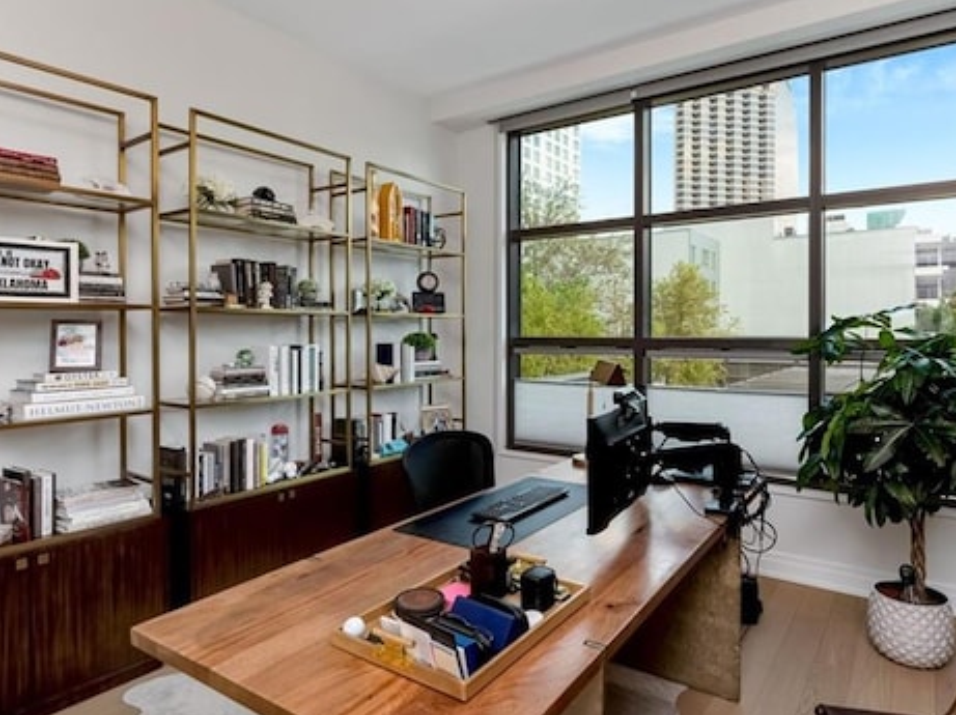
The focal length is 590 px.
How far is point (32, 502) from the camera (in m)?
2.121
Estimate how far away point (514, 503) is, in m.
2.105
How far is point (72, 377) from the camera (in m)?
2.304
